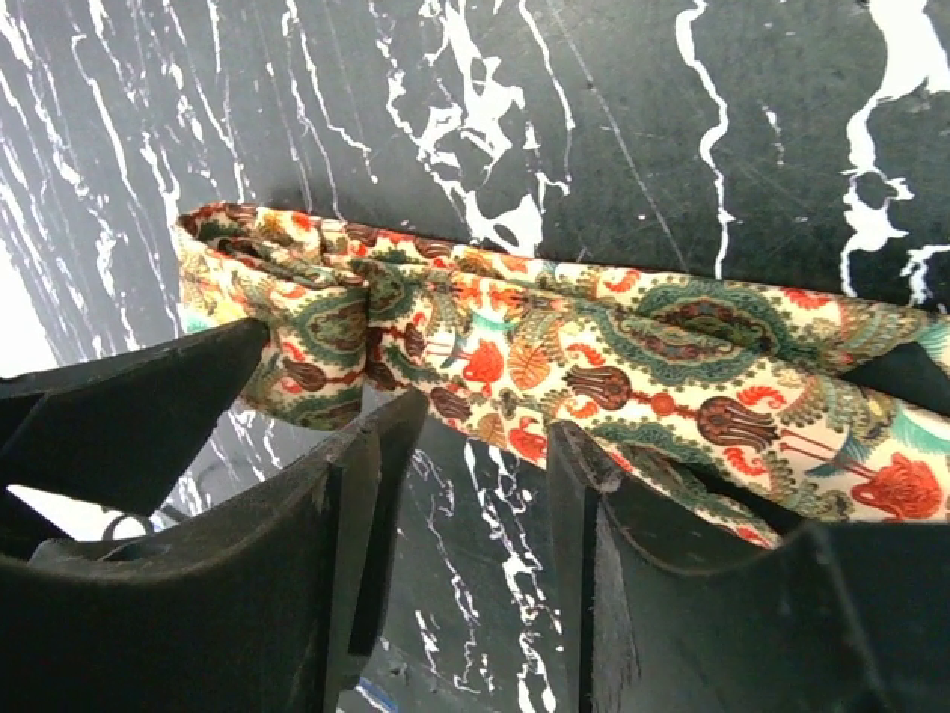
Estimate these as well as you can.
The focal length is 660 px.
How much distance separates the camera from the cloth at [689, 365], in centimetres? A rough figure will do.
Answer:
15 centimeters
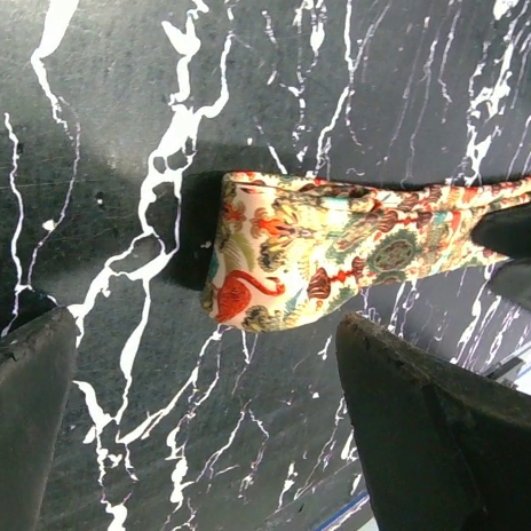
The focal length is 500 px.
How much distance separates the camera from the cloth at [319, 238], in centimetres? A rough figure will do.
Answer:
16 centimeters
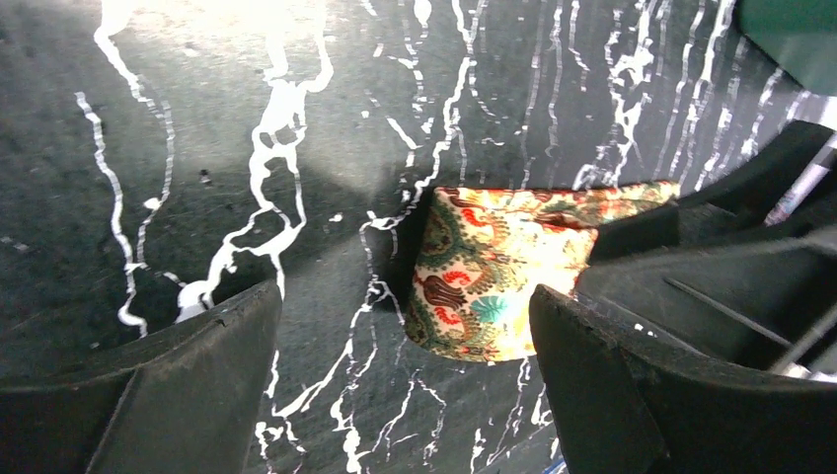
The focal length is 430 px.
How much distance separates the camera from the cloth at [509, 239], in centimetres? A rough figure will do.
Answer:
17 centimeters
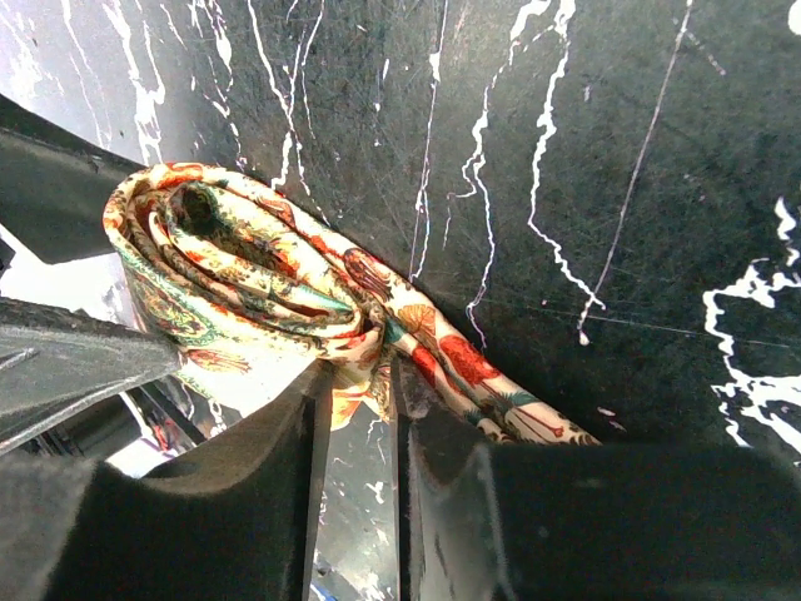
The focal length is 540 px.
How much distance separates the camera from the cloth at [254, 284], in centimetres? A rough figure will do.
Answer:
14 centimeters
